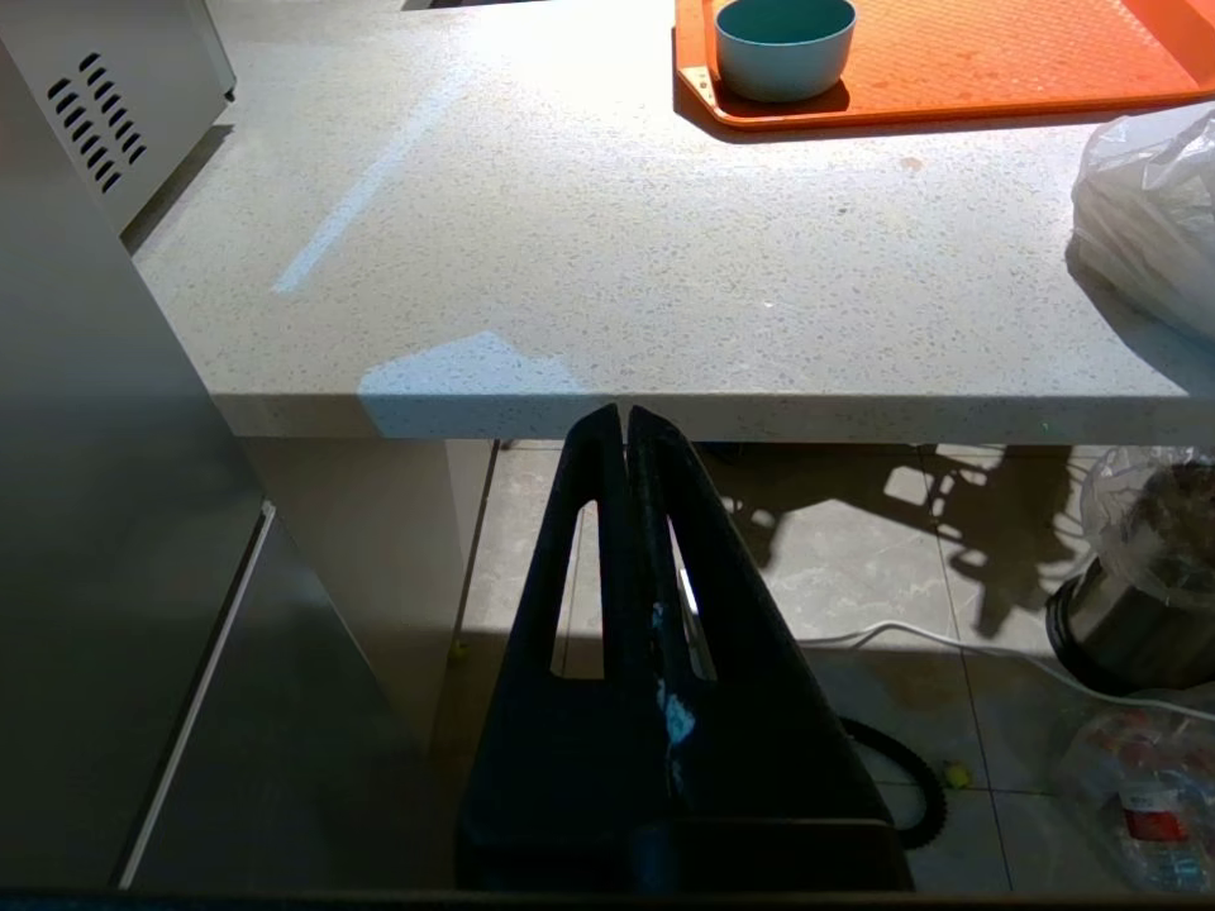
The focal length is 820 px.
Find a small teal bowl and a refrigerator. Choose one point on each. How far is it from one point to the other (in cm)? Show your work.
Small teal bowl: at (762, 71), depth ≈ 63.0 cm
Refrigerator: at (65, 706), depth ≈ 31.5 cm
Difference in the image plane ≈ 53.1 cm
Depth difference = 63.0 − 31.5 = 31.5 cm
Total distance = √(difference in the image plane² + depth difference²) = √(53.1² + 31.5²) = 61.7 cm
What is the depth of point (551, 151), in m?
0.650
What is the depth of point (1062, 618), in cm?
115.3
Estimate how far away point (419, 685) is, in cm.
106.0
